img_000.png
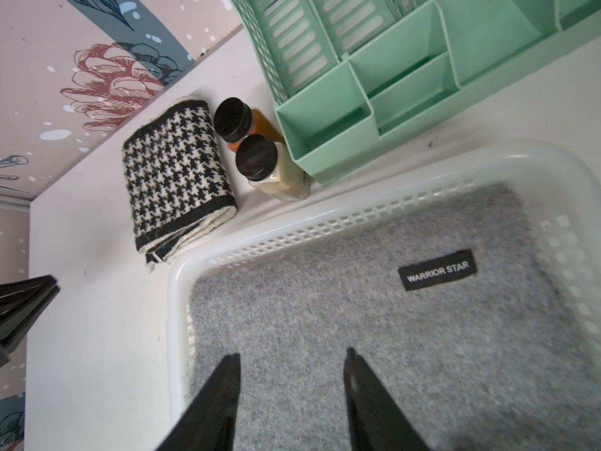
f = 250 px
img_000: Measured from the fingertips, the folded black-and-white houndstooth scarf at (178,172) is 13.8 inches away.
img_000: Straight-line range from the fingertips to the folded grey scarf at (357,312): 5.1 inches.
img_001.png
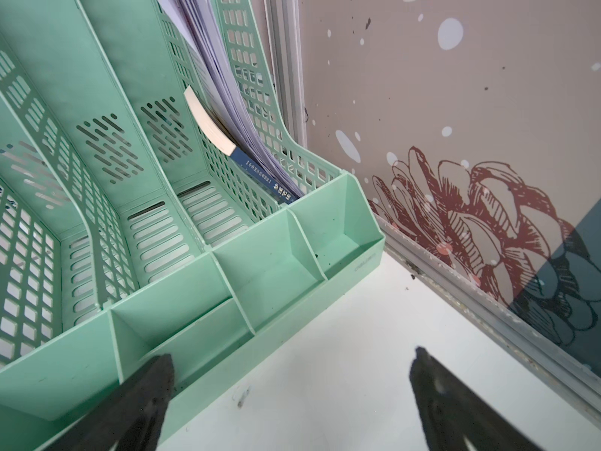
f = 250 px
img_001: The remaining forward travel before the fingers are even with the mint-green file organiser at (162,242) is 9.5 inches.
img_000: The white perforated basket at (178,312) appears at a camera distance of 10.4 inches.
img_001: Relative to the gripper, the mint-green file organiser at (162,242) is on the left.
